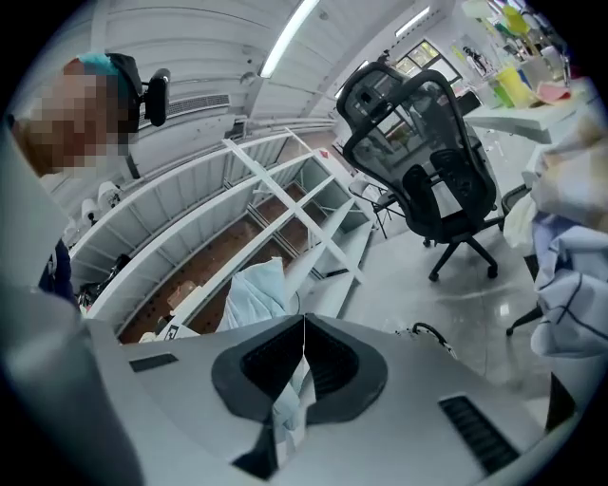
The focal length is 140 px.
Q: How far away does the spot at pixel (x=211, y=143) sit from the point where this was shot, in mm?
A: About 1485 millimeters
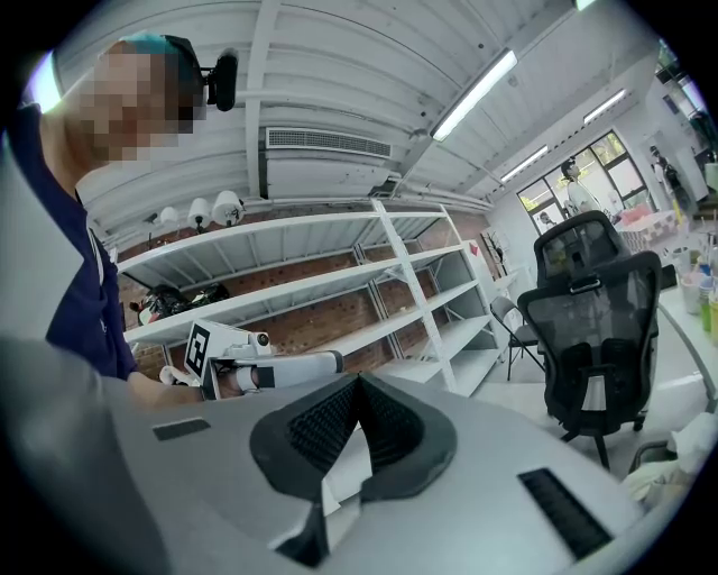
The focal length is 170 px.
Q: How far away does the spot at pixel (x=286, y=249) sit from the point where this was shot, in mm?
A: About 1273 millimeters
